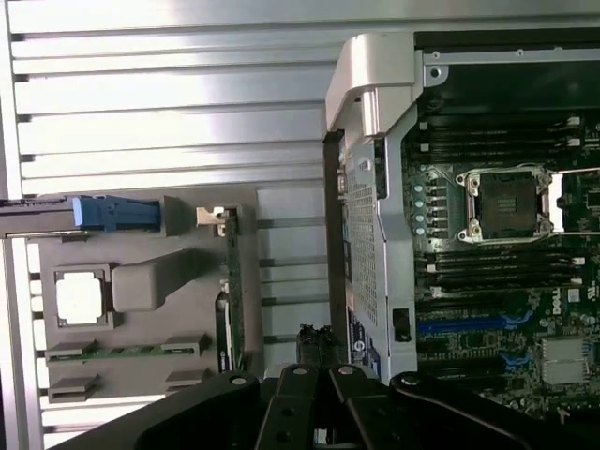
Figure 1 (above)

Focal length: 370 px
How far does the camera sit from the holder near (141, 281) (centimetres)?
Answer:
about 23 centimetres
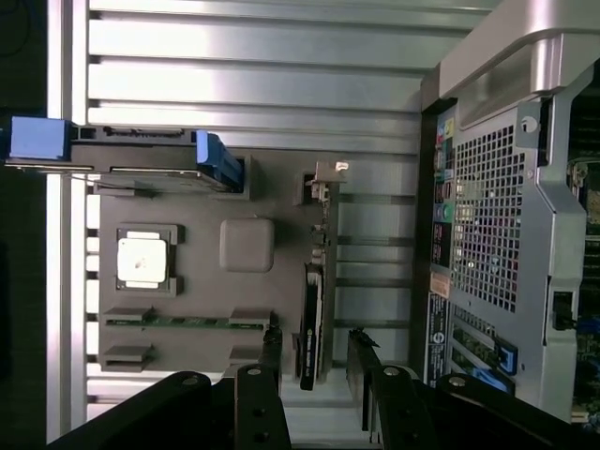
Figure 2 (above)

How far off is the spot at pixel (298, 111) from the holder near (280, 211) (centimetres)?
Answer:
about 9 centimetres
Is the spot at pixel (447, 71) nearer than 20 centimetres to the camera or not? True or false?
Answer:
false
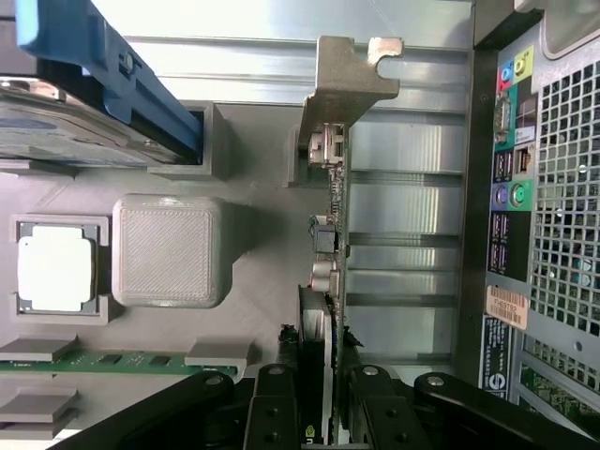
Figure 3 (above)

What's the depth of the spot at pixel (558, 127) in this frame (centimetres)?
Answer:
about 17 centimetres
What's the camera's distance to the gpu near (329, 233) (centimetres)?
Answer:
about 15 centimetres
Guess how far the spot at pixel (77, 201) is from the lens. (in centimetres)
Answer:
about 23 centimetres
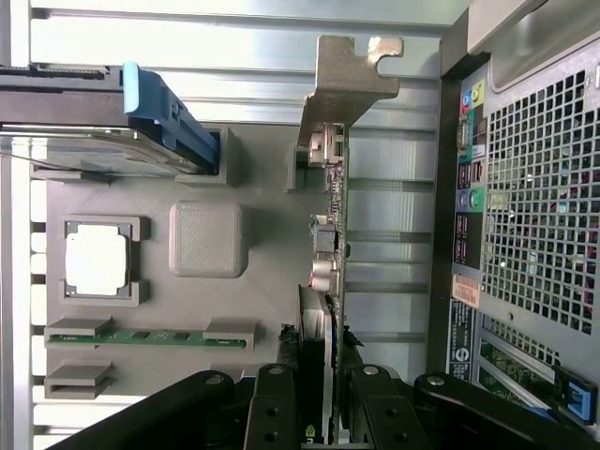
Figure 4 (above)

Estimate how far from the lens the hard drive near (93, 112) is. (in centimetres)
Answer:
about 12 centimetres
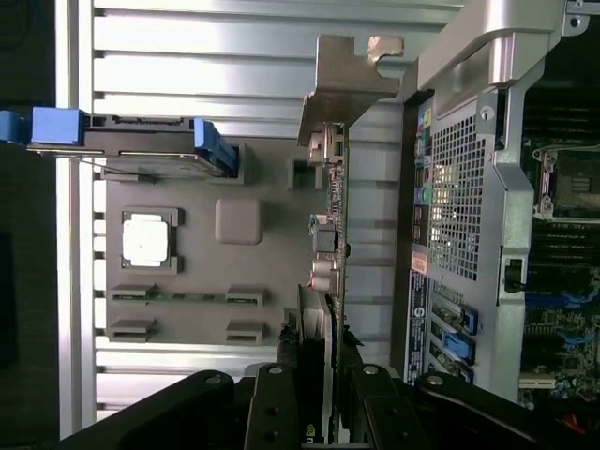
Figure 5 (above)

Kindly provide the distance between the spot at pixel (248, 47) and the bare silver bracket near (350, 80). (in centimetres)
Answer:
about 30 centimetres
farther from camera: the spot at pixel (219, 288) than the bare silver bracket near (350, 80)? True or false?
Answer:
true
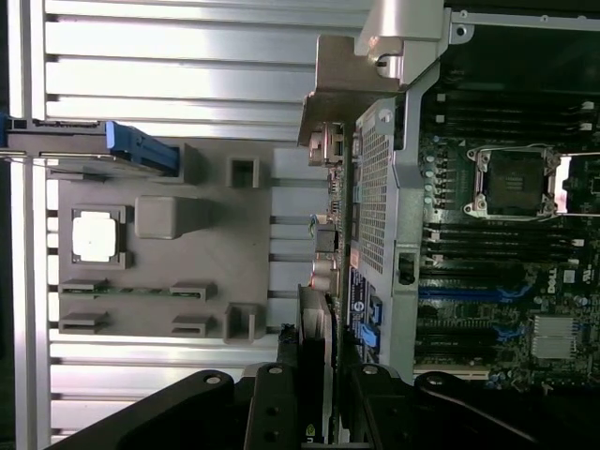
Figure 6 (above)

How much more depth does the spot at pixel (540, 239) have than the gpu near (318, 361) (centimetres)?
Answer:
about 25 centimetres
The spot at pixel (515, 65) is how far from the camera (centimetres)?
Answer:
about 29 centimetres
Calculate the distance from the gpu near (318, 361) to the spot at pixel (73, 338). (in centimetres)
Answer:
about 37 centimetres
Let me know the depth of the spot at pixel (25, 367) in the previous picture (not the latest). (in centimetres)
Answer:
about 124 centimetres
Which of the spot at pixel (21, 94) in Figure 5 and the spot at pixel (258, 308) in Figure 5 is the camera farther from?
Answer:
the spot at pixel (21, 94) in Figure 5
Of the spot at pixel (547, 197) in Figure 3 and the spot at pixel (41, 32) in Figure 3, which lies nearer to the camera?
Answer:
the spot at pixel (41, 32) in Figure 3
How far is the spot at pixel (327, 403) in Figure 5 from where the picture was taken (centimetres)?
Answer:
about 12 centimetres
